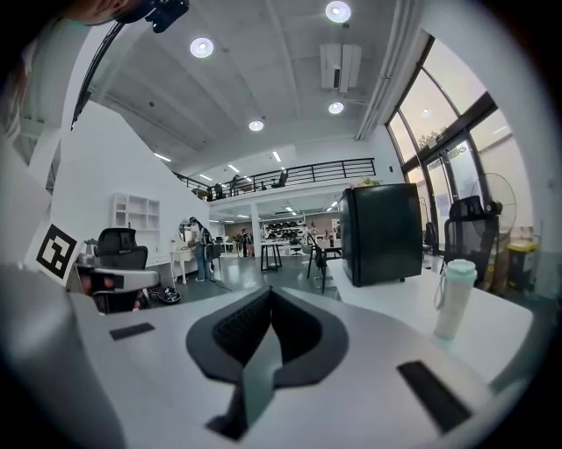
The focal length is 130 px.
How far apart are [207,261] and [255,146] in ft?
17.74

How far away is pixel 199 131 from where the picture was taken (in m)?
5.01

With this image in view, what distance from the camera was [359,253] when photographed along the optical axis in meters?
0.56

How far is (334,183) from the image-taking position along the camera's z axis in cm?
469.8

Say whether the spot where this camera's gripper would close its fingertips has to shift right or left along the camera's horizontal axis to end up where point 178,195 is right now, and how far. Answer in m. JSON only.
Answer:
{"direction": "left", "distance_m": 2.495}

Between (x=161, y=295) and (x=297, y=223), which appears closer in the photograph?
(x=161, y=295)

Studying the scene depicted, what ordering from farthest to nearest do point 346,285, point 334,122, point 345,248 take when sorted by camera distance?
point 334,122 > point 345,248 > point 346,285

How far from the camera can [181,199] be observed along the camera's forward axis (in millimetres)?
3170

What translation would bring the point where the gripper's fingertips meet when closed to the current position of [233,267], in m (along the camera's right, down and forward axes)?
(-1.294, 1.437, 4.041)

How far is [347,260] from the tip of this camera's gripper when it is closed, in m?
0.77

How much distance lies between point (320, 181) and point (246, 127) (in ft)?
13.59

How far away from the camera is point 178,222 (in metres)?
3.01

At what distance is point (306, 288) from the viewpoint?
218.1cm

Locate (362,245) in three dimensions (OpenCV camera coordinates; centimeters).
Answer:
(42.1, 11.4, 55.1)

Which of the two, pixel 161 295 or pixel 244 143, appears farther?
pixel 244 143

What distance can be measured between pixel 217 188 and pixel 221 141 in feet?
8.06

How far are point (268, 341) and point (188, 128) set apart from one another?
7502 mm

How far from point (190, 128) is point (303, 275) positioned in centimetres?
722.9

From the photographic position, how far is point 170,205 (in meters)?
2.80

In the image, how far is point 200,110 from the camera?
3940 mm

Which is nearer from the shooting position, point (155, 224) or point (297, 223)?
point (155, 224)

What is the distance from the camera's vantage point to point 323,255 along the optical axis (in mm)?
2108

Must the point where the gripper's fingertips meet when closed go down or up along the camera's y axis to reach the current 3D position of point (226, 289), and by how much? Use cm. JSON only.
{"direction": "down", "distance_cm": 125.8}

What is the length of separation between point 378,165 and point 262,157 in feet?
18.37

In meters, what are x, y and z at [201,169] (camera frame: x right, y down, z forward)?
(-3.992, -2.936, 6.668)

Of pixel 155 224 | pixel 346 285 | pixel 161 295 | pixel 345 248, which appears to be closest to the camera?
pixel 346 285

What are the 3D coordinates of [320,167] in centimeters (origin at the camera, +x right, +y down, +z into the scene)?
(203.5, -236.4, 529.5)
